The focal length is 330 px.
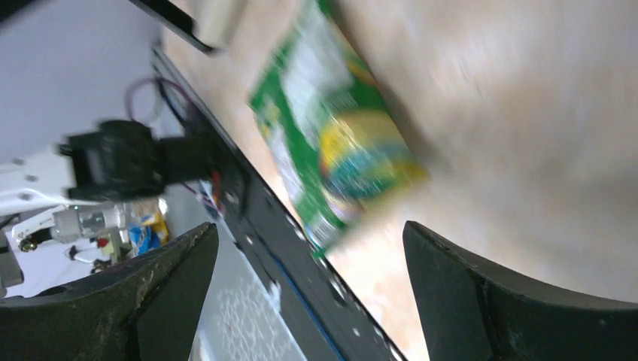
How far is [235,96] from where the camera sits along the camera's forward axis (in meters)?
0.359

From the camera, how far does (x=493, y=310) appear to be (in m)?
0.075

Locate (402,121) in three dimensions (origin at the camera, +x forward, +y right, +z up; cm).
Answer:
(18.7, 4.8, 3.5)

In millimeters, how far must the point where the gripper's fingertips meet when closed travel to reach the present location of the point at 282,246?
189

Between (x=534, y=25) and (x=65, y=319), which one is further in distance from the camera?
(x=534, y=25)

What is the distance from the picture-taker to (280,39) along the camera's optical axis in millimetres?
270

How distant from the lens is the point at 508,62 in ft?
0.452

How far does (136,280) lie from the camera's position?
81 millimetres

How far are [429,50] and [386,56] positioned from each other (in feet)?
0.093

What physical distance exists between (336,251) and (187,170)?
0.741 ft

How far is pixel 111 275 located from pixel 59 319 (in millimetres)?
29

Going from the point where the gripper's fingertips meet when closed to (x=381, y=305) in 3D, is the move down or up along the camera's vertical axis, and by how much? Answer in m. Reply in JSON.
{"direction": "down", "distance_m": 0.068}

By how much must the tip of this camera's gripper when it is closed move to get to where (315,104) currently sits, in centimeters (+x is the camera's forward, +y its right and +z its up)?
(4.6, 0.2, 6.7)

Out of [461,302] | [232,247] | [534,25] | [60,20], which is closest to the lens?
[461,302]

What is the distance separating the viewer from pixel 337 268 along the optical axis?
26.6 centimetres

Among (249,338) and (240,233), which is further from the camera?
(249,338)

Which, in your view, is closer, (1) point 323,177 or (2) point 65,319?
(2) point 65,319

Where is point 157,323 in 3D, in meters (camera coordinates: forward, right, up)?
(0.091, -0.046, -0.040)

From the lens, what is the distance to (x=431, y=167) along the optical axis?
0.178m

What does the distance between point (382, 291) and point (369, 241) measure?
36 millimetres

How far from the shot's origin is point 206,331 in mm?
652

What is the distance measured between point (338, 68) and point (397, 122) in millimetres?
47

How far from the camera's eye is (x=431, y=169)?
0.178 metres

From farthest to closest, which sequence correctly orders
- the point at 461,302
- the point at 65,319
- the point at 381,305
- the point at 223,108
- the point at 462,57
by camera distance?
the point at 223,108
the point at 381,305
the point at 462,57
the point at 461,302
the point at 65,319

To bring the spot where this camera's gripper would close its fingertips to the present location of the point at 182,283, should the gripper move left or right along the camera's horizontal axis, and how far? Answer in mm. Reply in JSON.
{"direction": "left", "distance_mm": 41}

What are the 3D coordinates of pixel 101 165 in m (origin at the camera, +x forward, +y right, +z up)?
(0.325, -0.219, 0.018)

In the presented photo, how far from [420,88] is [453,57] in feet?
0.074
